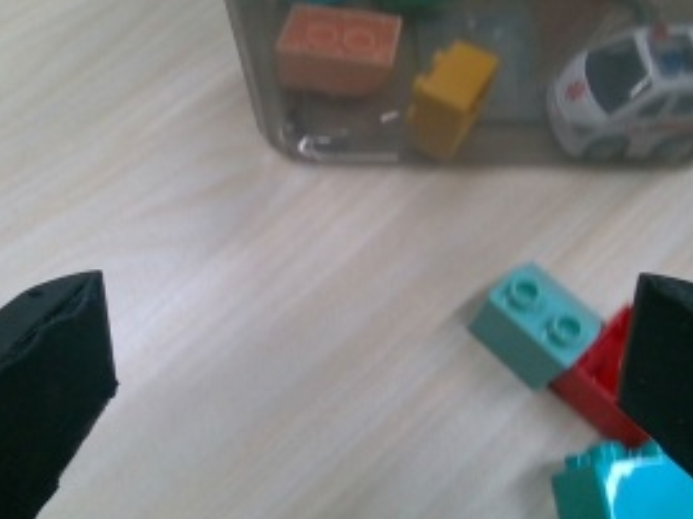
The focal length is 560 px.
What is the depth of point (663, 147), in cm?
22.4
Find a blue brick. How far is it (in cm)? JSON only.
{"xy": [532, 325], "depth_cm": 17.3}
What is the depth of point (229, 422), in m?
0.188
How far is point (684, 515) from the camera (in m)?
0.146
